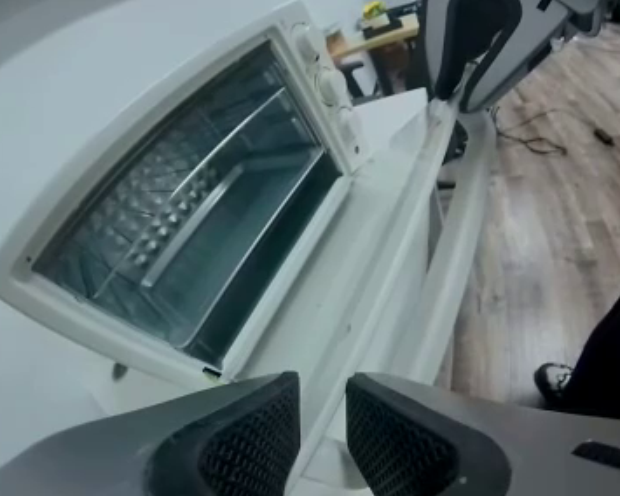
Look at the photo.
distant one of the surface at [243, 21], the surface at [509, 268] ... the surface at [509, 268]
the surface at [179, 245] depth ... 0.411 m
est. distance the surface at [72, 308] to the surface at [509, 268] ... 1.227 m
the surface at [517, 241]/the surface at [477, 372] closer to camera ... the surface at [477, 372]
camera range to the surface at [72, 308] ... 0.158 m
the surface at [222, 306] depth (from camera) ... 0.284 m
